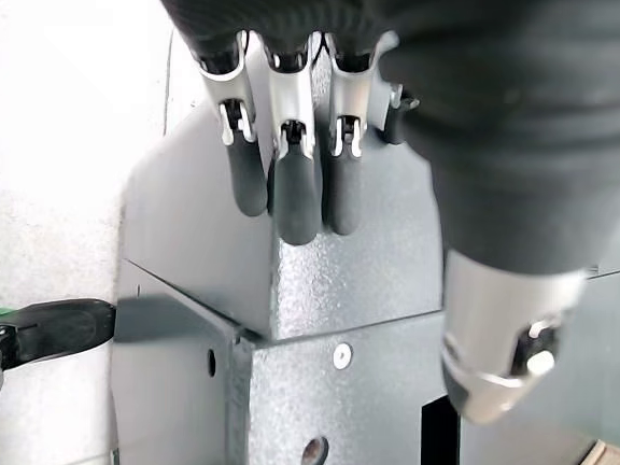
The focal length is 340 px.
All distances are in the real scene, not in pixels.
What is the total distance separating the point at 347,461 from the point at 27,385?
46.5 cm

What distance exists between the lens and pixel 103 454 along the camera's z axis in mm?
463

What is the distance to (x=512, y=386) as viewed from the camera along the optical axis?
0.071m

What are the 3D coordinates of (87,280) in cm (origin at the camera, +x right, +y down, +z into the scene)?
(-29.7, 6.5, 46.8)

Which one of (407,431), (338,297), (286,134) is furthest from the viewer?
(407,431)

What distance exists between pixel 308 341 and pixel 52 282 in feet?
1.479

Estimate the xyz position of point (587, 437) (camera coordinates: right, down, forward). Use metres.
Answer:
(0.313, 0.232, 0.358)

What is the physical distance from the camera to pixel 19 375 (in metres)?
0.424

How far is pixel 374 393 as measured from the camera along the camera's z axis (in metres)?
0.162

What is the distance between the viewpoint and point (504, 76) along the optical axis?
45mm

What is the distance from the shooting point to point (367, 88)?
12.3cm

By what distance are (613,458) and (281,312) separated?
1.497 ft

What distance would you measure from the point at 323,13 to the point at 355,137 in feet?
0.207

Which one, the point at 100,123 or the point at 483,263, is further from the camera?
the point at 100,123

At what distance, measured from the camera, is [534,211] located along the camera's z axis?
0.169 ft

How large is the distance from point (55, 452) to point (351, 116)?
1.849ft

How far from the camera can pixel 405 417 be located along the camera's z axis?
174 mm

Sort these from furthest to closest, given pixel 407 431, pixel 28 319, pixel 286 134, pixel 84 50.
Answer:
pixel 84 50, pixel 28 319, pixel 407 431, pixel 286 134

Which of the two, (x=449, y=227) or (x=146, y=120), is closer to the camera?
(x=449, y=227)

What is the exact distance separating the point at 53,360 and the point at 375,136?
496 mm

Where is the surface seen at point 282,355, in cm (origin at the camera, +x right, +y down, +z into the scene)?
(-1.1, 5.0, 13.6)

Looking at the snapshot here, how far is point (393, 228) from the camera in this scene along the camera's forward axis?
0.174m
